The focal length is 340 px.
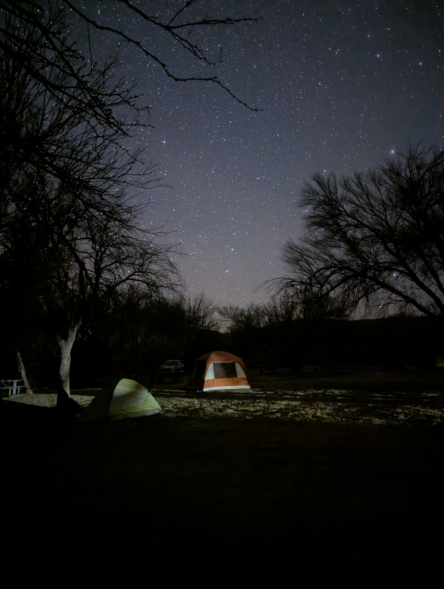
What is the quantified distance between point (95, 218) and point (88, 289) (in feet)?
32.8

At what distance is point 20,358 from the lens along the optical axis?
57.2ft

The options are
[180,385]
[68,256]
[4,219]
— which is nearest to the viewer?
[4,219]

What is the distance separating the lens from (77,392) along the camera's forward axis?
1803cm

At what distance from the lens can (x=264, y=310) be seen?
4275 centimetres

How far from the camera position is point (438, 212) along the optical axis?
26.4 feet

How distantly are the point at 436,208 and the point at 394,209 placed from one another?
90cm

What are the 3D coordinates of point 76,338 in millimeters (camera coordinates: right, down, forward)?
(-7635, 2301, 18062)

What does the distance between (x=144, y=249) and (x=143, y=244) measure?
121 mm

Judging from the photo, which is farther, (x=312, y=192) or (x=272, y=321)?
(x=272, y=321)

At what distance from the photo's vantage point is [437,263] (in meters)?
8.48

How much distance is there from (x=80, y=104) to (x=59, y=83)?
582mm

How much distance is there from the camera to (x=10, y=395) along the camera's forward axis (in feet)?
49.6

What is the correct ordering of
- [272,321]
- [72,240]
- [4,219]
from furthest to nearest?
[272,321] > [4,219] > [72,240]

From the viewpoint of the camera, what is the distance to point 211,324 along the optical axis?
42781 mm

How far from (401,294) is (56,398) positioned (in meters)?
13.0

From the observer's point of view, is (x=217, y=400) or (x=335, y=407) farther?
(x=217, y=400)

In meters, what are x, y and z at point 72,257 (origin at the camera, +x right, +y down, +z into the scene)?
(-3.23, -0.81, 7.45)

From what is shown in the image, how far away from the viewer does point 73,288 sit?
1136 centimetres

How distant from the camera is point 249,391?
52.7 ft

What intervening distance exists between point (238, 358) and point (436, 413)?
10.5 meters

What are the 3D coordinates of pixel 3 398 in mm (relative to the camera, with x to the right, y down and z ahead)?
(-8064, 3836, 12641)

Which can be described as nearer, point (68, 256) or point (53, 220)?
point (53, 220)
